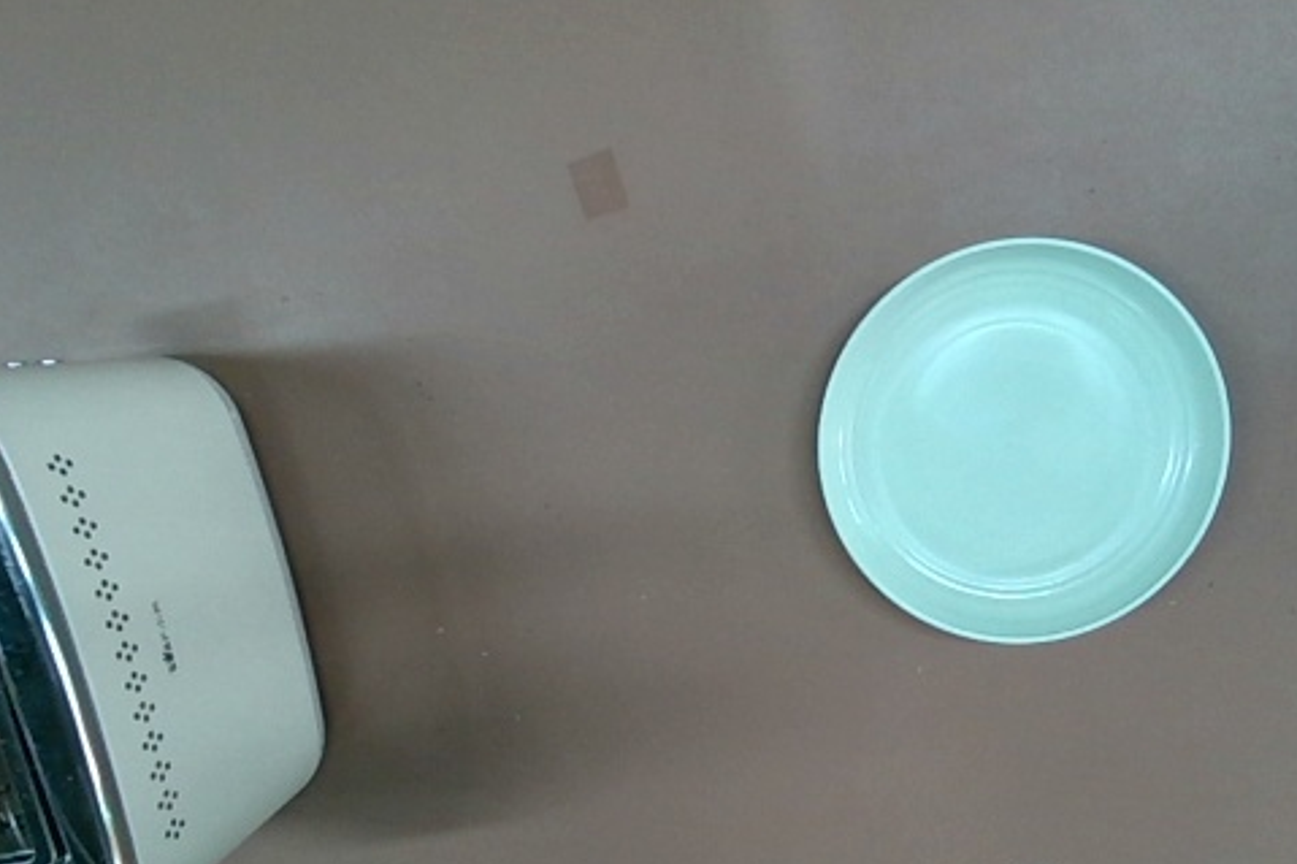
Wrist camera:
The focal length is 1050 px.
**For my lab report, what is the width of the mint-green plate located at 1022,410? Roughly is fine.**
0.20 metres

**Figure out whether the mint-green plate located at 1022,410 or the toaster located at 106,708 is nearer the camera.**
The toaster

